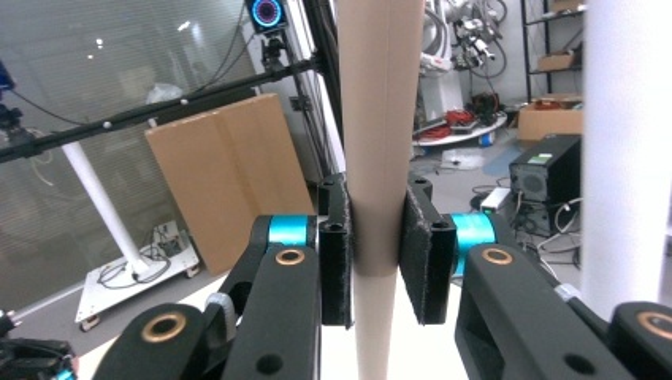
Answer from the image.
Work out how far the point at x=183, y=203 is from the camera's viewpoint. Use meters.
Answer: Maybe 1.933 m.
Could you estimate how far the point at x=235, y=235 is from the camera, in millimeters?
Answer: 2108 mm from the camera.
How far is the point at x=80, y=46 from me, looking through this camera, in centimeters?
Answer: 214.2 cm, roughly.
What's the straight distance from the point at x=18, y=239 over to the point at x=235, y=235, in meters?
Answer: Estimated: 1.400 m.
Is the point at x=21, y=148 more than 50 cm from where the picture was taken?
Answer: yep
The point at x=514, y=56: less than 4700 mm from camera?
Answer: yep
